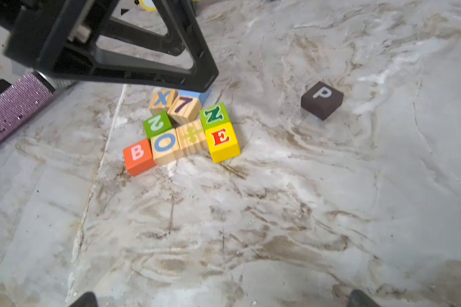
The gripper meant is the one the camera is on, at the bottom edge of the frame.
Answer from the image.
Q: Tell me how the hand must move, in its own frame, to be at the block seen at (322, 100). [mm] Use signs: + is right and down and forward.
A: (97, -26, 188)
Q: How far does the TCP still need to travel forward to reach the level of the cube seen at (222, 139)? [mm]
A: 167
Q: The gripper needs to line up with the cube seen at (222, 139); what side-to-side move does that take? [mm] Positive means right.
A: -3
